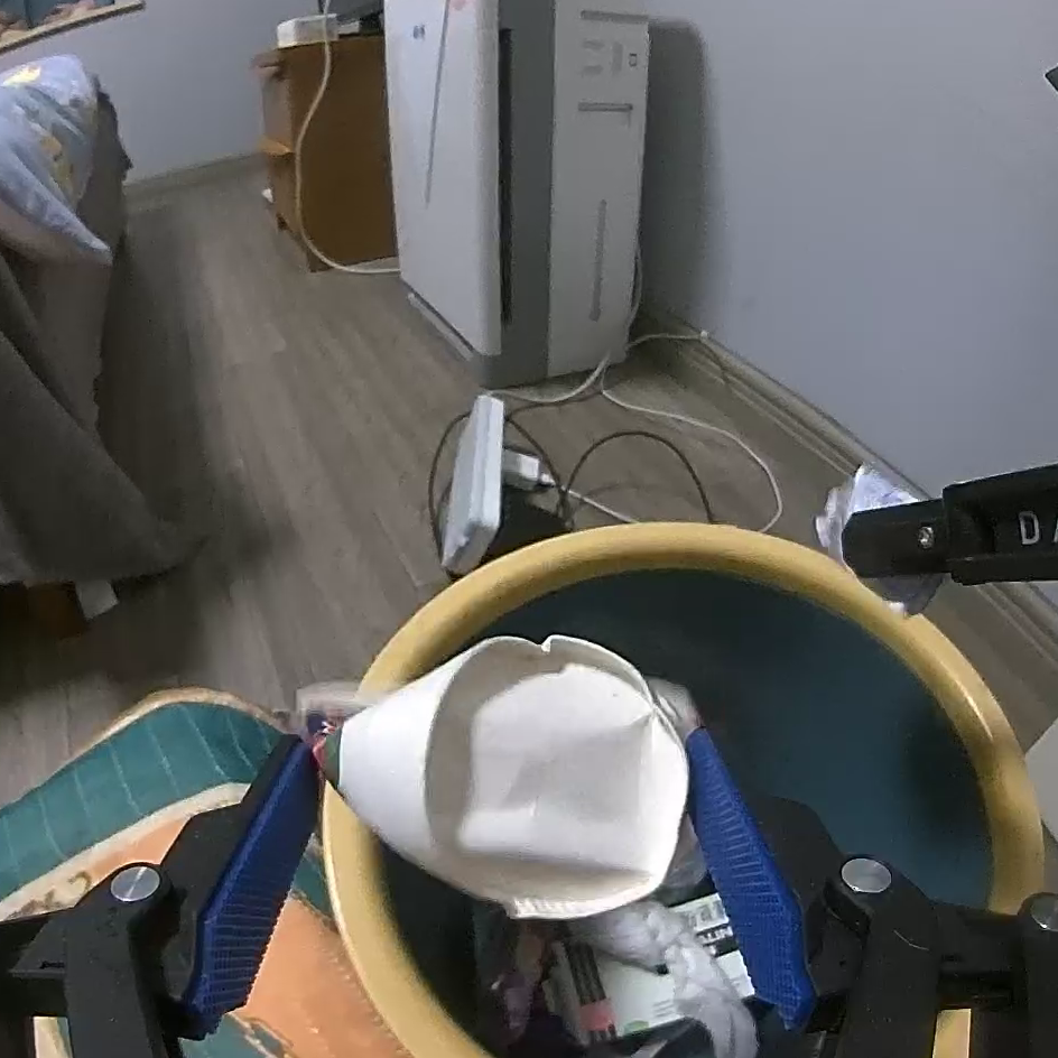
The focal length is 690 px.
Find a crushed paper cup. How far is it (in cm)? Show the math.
Location: (538, 783)
Edge pixels: (399, 855), (671, 714)
Apparent size = sqrt((671 - 399)^2 + (855 - 714)^2) = 306 px
Actual size: about 5.0 cm
Distance = focal length * actual size / apparent size = 690 * 5.0 / 306 = 11.3 cm
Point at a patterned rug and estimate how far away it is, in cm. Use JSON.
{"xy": [147, 748], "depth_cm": 24.4}
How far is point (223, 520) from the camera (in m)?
0.720
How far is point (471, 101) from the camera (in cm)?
66.4
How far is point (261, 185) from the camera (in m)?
2.096
